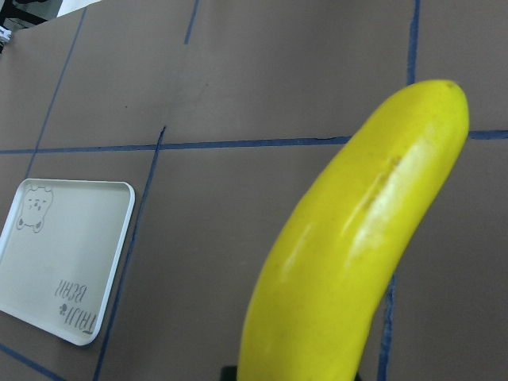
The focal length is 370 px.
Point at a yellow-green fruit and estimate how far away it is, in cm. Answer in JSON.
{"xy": [339, 246], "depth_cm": 11.6}
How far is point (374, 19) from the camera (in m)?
0.490
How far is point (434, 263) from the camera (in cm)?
36.6
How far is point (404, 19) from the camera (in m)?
0.467
